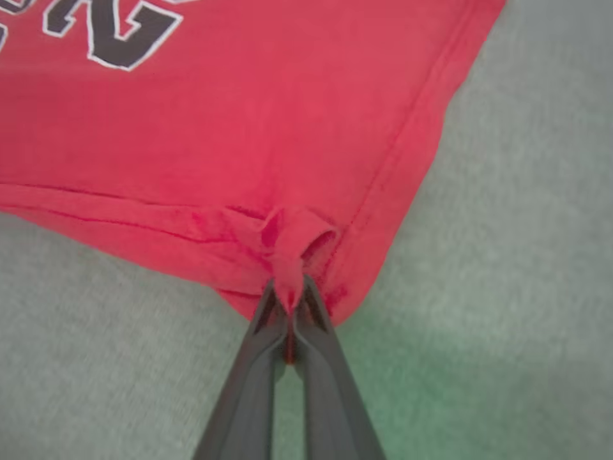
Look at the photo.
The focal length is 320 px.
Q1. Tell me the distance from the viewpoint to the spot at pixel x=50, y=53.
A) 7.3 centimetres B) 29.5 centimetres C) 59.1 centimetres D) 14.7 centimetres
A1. D

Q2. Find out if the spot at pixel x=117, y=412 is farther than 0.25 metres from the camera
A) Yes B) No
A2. B

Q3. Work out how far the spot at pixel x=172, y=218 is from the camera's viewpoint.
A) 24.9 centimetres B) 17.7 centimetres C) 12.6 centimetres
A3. C

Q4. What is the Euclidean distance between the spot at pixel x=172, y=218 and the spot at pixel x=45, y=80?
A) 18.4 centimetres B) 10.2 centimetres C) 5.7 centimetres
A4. B

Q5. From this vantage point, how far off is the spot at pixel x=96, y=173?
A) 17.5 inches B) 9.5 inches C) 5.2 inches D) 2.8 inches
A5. C

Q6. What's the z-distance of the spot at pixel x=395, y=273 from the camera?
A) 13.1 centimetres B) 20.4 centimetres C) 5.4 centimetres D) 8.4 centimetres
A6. A

